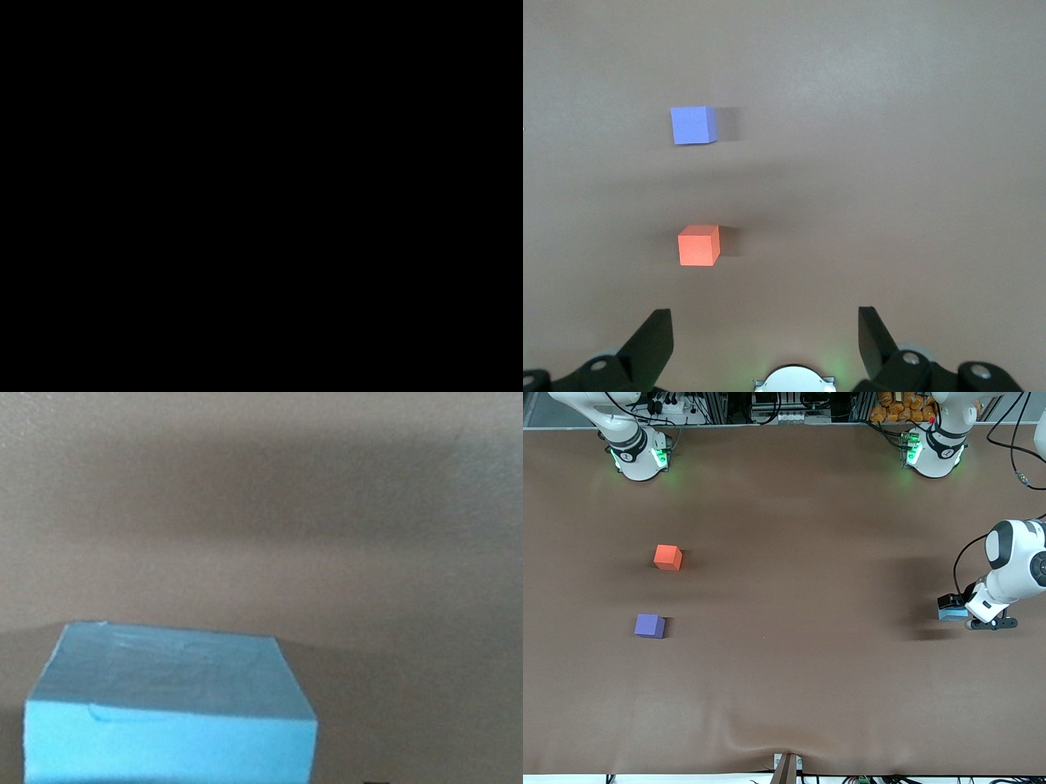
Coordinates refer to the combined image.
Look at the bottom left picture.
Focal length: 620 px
Query: If you measured straight from pixel (373, 636) to pixel (490, 482) with a ruler, what would you get in cm?
Result: Around 5.7 centimetres.
Query: If I'm looking through this camera, how far away is pixel (392, 711) in cm?
Result: Looks like 19.9 centimetres.
Query: Which is nearer to us in this shot, pixel (121, 723) or pixel (381, 660)?
Result: Pixel (121, 723) is nearer the lens.
Query: Depth reading at pixel (490, 482) in cm?
Result: 18.7 centimetres, roughly.
Query: What distance separates pixel (432, 712) from pixel (371, 498) in cm?
Result: Roughly 7.2 centimetres in a straight line.
Query: What's the range from the camera to pixel (373, 636) in cm?
Result: Its depth is about 19.2 centimetres.
Query: Tell me how far into the scene pixel (371, 498) sits, measured from the camera. Report lengths in cm.
Result: Around 18.3 centimetres.
